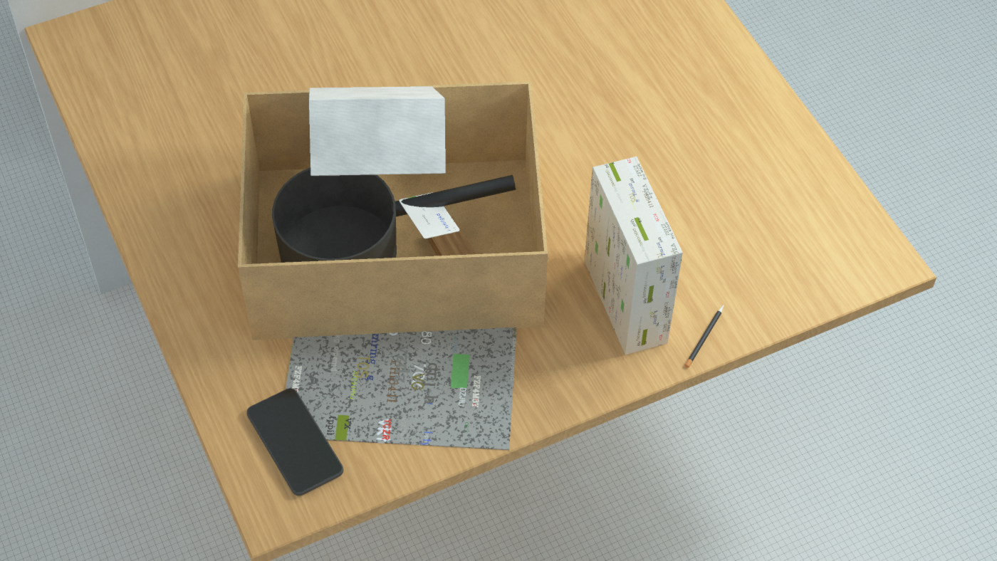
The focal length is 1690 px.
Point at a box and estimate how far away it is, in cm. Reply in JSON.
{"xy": [377, 131], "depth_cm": 213.9}
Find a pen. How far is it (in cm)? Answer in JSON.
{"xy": [703, 337], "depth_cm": 232.0}
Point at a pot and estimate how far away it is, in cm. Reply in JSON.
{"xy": [353, 214], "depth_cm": 243.7}
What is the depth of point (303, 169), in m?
2.49
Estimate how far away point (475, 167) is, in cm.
249.5
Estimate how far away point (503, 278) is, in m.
2.24
